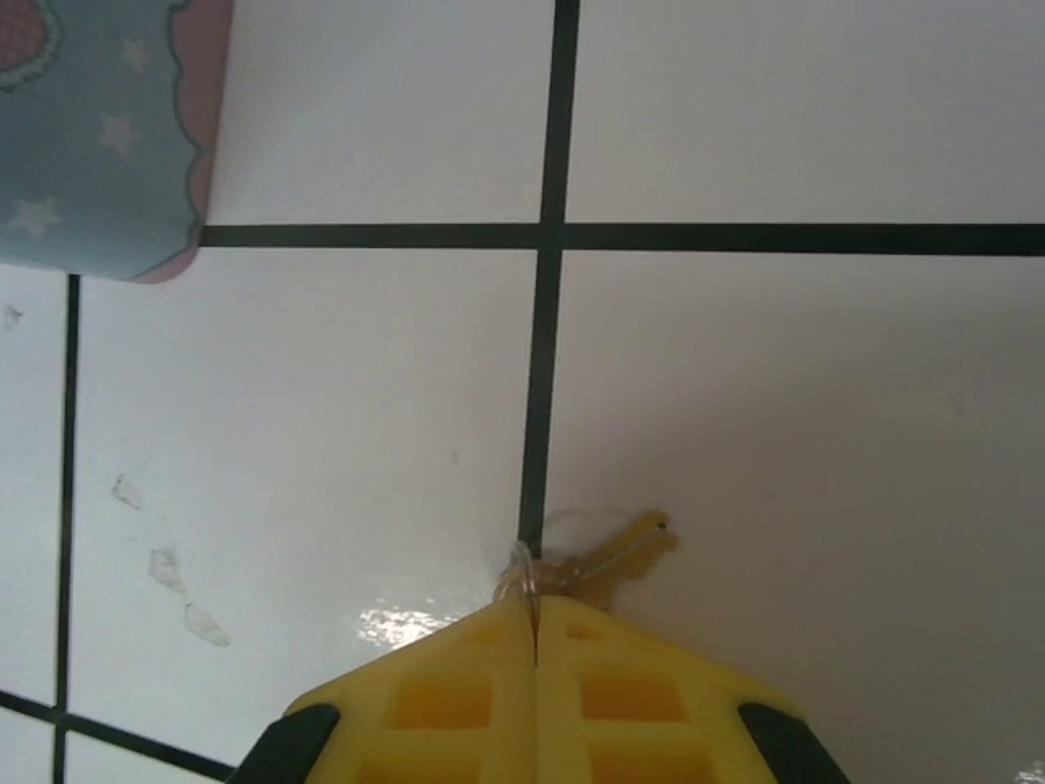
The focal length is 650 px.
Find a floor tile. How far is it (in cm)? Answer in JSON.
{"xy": [828, 417], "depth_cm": 8.5}
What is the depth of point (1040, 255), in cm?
7.7
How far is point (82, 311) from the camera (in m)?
0.13
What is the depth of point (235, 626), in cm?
11.8
